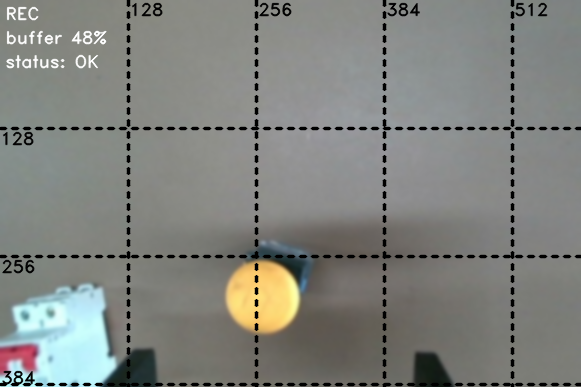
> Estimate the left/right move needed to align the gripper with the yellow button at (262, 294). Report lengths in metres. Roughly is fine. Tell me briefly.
0.02 meters left, roughly.
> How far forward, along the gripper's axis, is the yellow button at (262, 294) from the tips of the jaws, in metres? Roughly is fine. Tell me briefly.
The yellow button at (262, 294): 0.07 meters.
